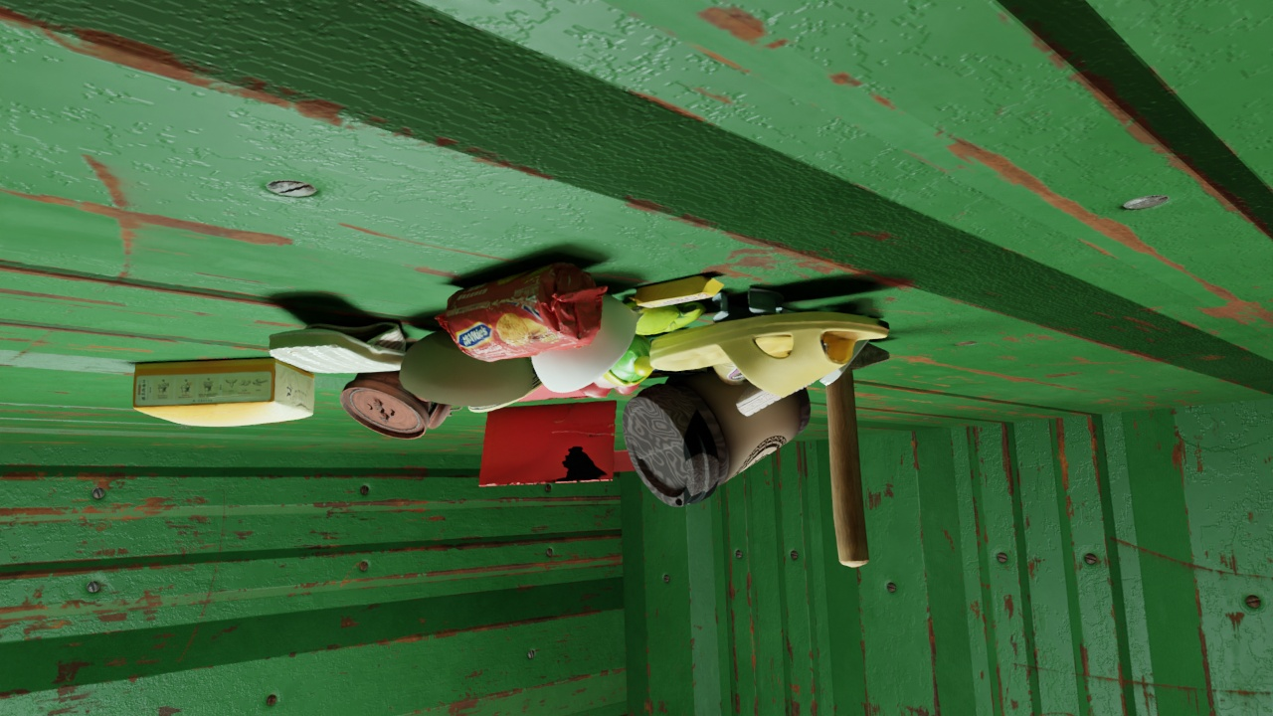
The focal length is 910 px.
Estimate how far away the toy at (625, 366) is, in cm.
112.9
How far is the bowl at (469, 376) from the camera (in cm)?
104.1
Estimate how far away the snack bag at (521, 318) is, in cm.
84.2
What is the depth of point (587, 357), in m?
0.873
